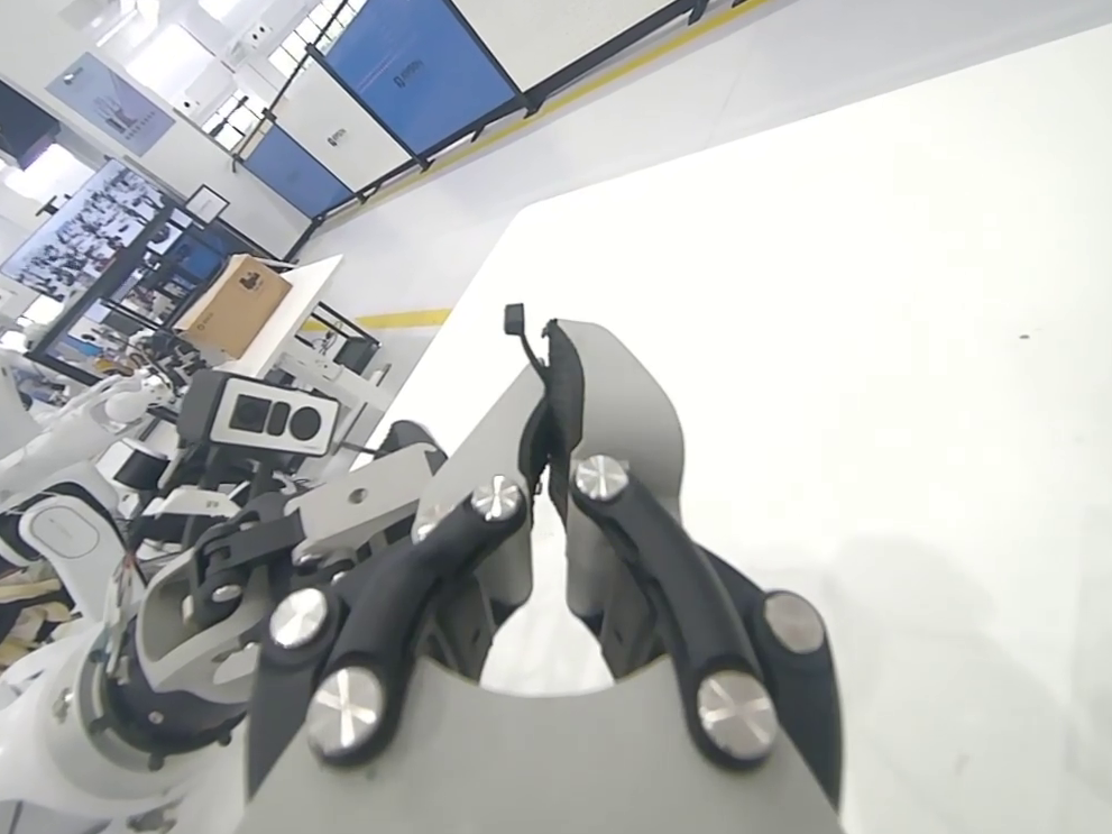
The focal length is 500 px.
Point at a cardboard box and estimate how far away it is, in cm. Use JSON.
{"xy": [220, 324], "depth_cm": 147.7}
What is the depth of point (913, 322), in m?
0.272
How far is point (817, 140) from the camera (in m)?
0.397
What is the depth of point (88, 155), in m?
3.803
